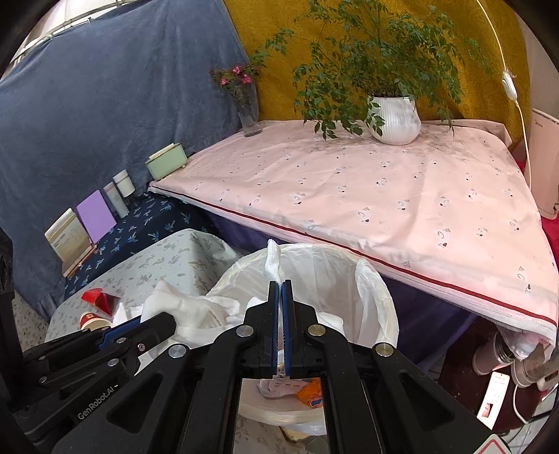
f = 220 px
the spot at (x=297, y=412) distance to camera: 0.145 m.
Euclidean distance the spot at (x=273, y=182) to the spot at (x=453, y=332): 0.569 m.
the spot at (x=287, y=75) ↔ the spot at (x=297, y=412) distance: 1.096 m.
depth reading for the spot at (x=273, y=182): 0.472 m.
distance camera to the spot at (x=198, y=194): 0.535 m.
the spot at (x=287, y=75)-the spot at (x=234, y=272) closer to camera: The spot at (x=234, y=272).
